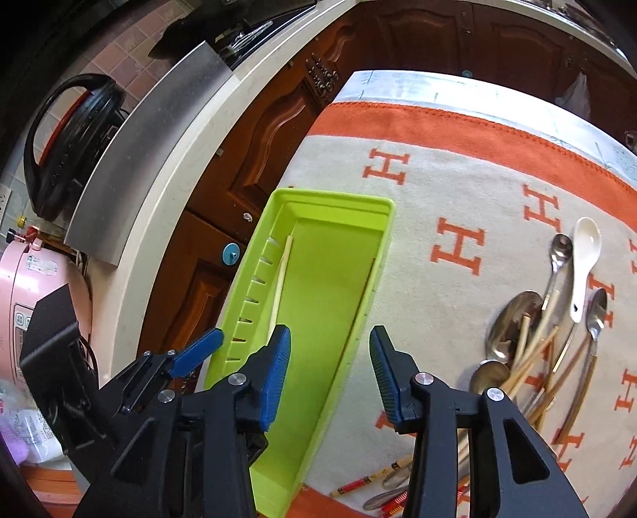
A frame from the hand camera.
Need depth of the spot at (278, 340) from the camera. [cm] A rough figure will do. 11
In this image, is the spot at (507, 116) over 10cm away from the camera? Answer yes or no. yes
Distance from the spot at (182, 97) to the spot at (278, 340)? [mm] 360
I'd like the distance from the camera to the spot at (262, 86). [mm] 287
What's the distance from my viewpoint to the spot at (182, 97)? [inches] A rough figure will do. 9
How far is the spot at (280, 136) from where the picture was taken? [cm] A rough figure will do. 39
